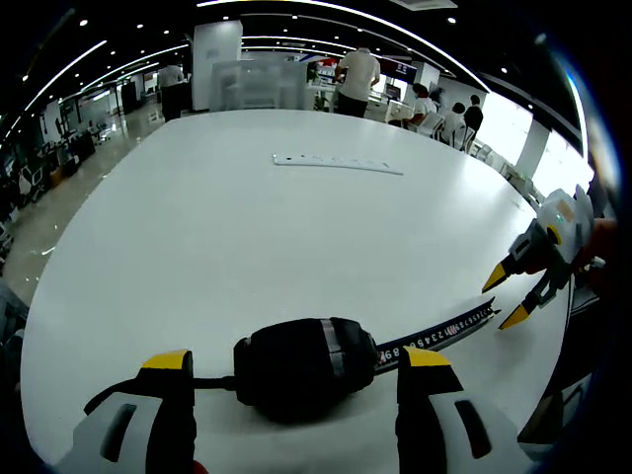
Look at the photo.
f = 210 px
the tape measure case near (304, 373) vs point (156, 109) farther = Point (156, 109)
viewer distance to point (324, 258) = 0.231 metres
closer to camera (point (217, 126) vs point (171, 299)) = Point (171, 299)
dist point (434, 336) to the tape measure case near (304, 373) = 0.167 metres
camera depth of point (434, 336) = 0.169 metres
